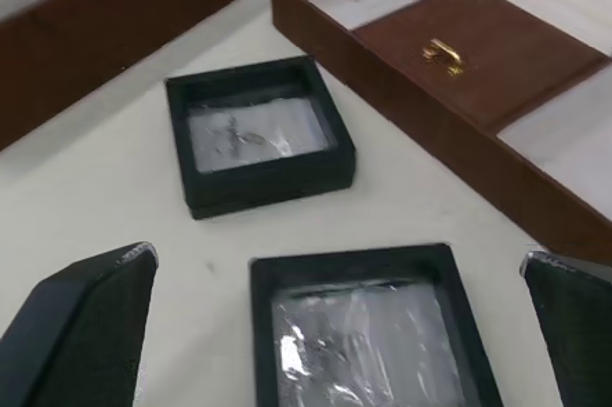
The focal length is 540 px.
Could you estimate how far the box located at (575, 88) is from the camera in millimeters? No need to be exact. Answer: 210
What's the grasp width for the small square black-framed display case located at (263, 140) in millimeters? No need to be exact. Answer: 65
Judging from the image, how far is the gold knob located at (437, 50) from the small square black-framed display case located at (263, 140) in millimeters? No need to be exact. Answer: 82
